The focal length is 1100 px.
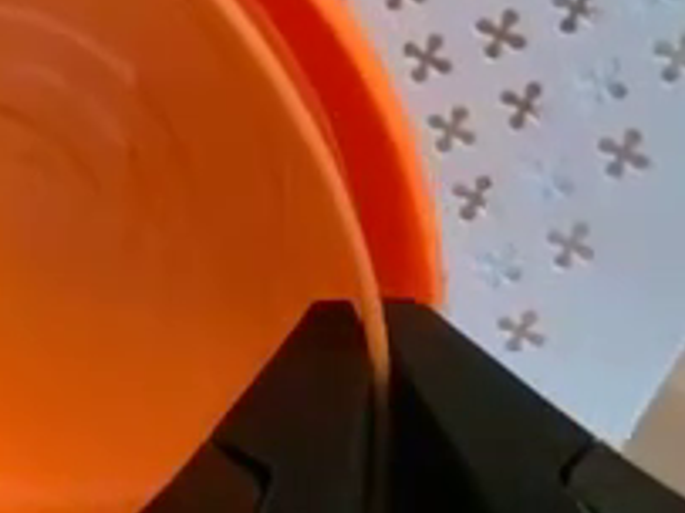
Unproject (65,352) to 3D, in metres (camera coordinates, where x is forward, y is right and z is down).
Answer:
(0.147, -0.038, 0.013)

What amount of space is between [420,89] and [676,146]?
3.8 centimetres

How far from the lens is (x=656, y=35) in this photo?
158 millimetres

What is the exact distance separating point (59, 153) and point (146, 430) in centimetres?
3.9

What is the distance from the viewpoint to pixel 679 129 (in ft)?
0.533

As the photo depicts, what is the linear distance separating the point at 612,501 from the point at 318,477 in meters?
0.018

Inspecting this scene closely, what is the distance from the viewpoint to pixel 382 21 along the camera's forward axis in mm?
161

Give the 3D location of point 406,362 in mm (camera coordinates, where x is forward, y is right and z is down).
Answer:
(90, 5, 8)

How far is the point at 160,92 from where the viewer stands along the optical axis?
0.431ft

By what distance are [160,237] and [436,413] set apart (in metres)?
0.068

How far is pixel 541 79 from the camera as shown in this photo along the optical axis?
16.2cm

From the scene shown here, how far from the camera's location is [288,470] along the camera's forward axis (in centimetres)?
7.2

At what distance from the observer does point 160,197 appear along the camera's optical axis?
0.452 feet

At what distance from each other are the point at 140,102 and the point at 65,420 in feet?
0.150

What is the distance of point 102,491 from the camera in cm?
14.8

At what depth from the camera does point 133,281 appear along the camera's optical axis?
143mm

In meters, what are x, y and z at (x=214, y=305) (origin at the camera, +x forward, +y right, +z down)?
(0.140, -0.017, 0.006)
